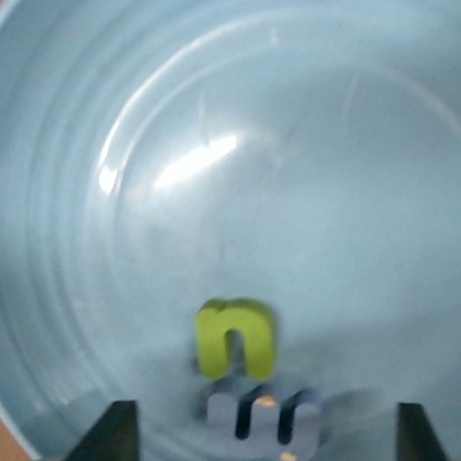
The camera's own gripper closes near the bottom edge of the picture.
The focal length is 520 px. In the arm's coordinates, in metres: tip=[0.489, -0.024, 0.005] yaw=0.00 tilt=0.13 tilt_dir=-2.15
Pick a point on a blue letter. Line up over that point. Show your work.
Blue letter: pixel (263, 417)
Spot straight below the gripper: (266, 437)
Offset right in the picture ≈ -0.001 m
Offset up in the picture ≈ 0.008 m
Picture right, in the arm's axes = (cos(yaw), sin(yaw)) = (cos(0.00), sin(0.00)) = (1.000, 0.000)
Picture up, in the arm's axes = (-sin(yaw), cos(yaw)) = (0.000, 1.000)
Move = offset right × picture right + offset up × picture up = -0.001 × (1.000, 0.000) + 0.008 × (0.000, 1.000) = (-0.001, 0.008) m
New position = tip + move = (0.489, -0.024) + (-0.001, 0.008) = (0.488, -0.016) m
Length of the move = √((-0.001)² + 0.008²) = 0.008 m
Lined up before the move (within 0.02 m)? 0.008 < 0.02, so yes
